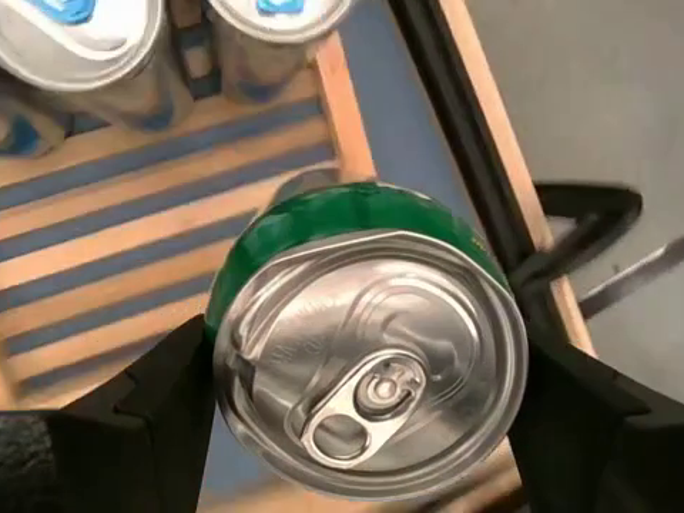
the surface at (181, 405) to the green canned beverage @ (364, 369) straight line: 3.0 cm.
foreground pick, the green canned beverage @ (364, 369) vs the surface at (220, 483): The green canned beverage @ (364, 369).
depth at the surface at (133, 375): 6.9 cm.
